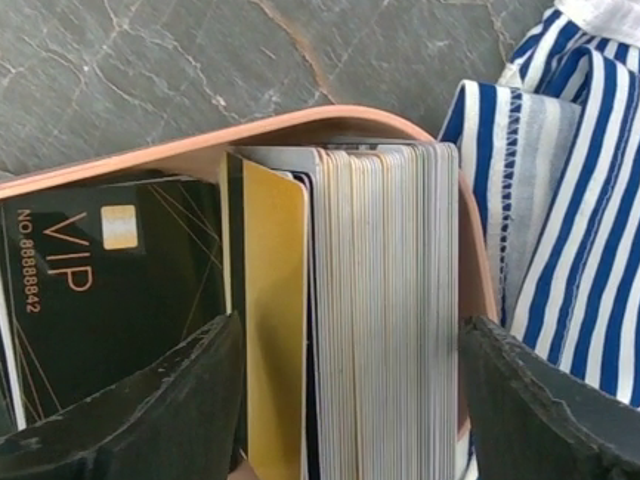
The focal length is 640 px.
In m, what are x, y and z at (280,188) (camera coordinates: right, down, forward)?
(-0.008, -0.011, 0.139)

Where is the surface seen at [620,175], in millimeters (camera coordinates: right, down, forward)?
(87, -19, 180)

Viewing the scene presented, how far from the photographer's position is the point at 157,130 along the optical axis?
182mm

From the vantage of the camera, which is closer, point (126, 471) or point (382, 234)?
point (126, 471)

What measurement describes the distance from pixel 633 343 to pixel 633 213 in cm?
3.9

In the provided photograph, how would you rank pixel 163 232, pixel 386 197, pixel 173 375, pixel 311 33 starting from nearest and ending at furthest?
pixel 173 375, pixel 386 197, pixel 163 232, pixel 311 33

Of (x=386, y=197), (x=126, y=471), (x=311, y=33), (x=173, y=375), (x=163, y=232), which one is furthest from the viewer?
(x=311, y=33)

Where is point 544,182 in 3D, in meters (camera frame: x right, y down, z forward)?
(0.064, -0.016, 0.179)

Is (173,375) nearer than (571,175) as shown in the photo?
Yes

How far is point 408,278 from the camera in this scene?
0.145 m

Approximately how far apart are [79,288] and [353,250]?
0.071 meters

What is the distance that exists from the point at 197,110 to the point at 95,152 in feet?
0.099

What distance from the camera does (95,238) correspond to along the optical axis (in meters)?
0.161

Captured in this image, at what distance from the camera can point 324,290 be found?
0.140 metres

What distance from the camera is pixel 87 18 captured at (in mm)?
174

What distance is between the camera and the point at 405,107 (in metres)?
0.199

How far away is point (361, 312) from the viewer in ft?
0.469

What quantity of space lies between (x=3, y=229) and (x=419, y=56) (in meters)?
0.126

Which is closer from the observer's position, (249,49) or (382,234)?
(382,234)

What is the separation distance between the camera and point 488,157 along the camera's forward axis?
0.177 meters

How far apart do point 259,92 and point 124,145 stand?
41 mm

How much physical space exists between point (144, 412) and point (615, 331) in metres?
0.149

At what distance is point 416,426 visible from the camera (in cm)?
15.1
